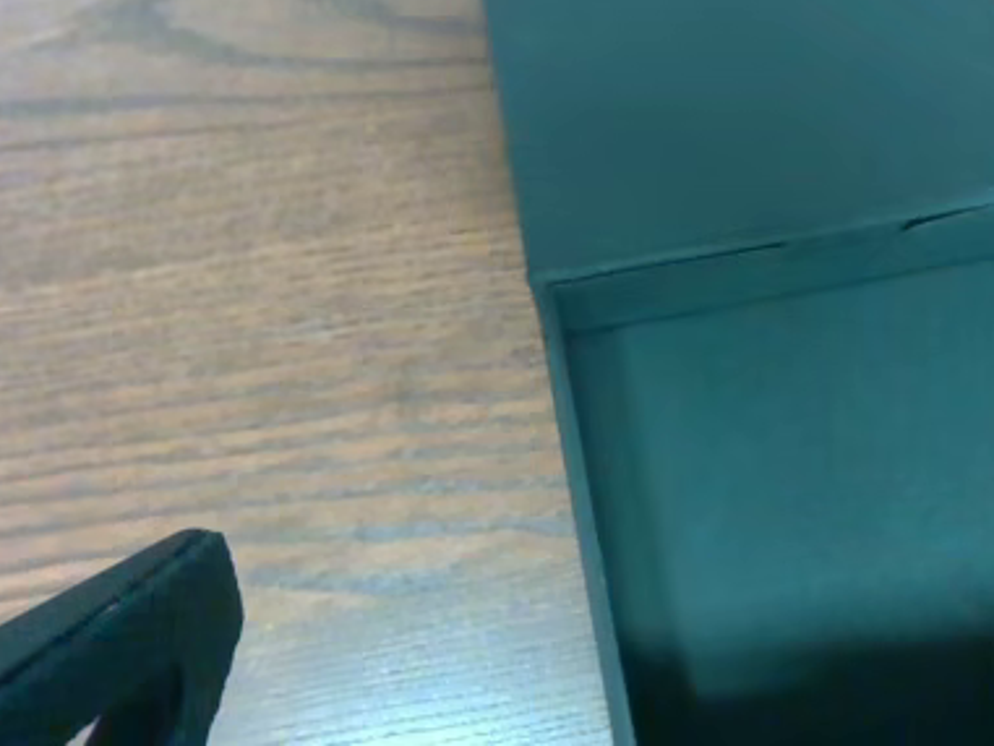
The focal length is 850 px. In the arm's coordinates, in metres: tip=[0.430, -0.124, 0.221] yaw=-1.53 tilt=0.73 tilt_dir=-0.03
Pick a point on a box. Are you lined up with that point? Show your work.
Box: pixel (877, 382)
Going straight down, the gripper lands at: (582, 537)
Offset right in the picture ≈ 0.117 m
Offset up in the picture ≈ 0.057 m
Picture right, in the arm's axes = (cos(yaw), sin(yaw)) = (cos(-1.53), sin(-1.53)) = (0.041, -0.999)
Picture up, in the arm's axes = (-sin(yaw), cos(yaw)) = (0.999, 0.041)
Move = offset right * picture right + offset up * picture up = 0.117 * (0.041, -0.999) + 0.057 * (0.999, 0.041) = (0.062, -0.115) m
Goal = tip + move = (0.430, -0.124) + (0.062, -0.115) = (0.492, -0.239) m
Distance to move = sqrt(0.062^2 + (-0.115)^2) = 0.131 m
Lined up (within 0.02 m)? 0.131 >= 0.02, so no
